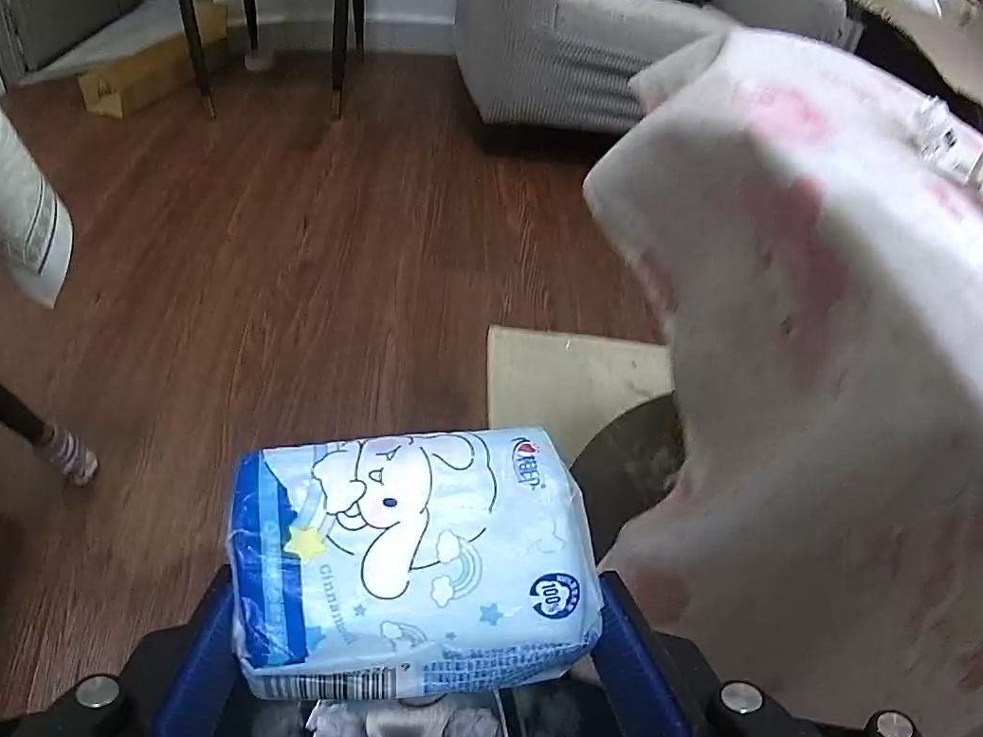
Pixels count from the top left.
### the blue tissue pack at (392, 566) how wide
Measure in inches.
The blue tissue pack at (392, 566) is approximately 2.9 in in width.

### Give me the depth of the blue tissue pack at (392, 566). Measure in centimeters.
The blue tissue pack at (392, 566) has a depth from the camera of 11.3 cm.

